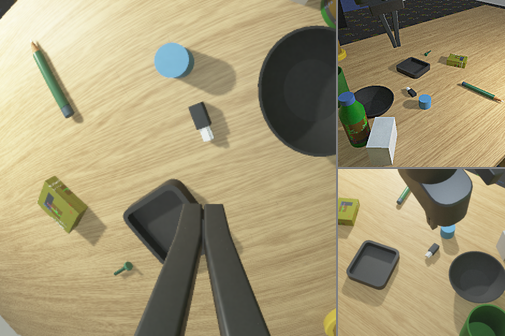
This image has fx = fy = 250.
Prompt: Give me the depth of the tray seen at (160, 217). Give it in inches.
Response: 12.7 inches.

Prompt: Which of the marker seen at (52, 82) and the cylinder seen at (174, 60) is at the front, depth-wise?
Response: The cylinder.

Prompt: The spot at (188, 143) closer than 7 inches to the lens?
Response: No.

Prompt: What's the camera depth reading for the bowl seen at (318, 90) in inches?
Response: 8.4 inches.

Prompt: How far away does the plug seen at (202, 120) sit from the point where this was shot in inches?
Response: 10.0 inches.

